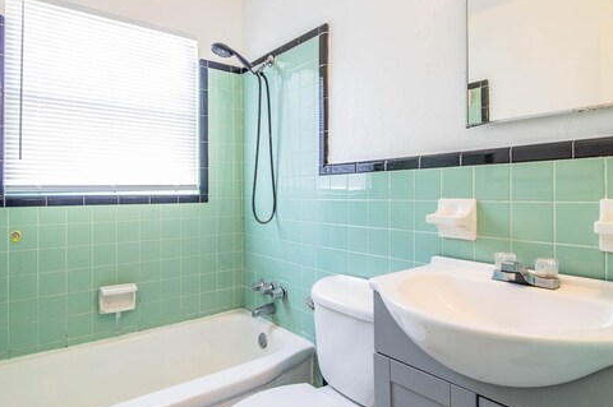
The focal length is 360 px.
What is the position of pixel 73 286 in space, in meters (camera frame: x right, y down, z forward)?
(-1.20, 0.42, 1.81)

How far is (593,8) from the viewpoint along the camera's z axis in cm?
98

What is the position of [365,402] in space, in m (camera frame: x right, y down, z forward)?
(0.21, 0.70, 1.29)

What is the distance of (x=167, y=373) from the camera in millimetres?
2005

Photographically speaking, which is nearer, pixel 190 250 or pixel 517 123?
pixel 517 123

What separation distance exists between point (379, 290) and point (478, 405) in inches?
12.9

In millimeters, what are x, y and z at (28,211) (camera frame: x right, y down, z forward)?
(-1344, 36, 1687)

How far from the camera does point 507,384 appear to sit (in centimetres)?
75

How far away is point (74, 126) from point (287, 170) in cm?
114

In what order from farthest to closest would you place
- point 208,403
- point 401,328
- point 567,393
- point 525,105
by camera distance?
point 208,403
point 525,105
point 401,328
point 567,393

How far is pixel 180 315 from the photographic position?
214 cm

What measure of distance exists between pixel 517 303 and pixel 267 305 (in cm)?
135

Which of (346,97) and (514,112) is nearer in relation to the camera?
(514,112)

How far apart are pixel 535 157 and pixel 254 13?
1890 mm

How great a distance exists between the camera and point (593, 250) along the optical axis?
0.99 metres

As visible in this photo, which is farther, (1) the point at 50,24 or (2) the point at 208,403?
(1) the point at 50,24

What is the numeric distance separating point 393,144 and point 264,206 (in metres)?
0.97

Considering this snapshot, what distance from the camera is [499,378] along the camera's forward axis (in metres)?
0.74

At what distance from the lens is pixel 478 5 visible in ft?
3.92

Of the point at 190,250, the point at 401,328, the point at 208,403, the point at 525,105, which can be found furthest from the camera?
the point at 190,250

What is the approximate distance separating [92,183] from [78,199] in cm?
12

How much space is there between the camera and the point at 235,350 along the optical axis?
220cm

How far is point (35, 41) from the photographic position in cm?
172
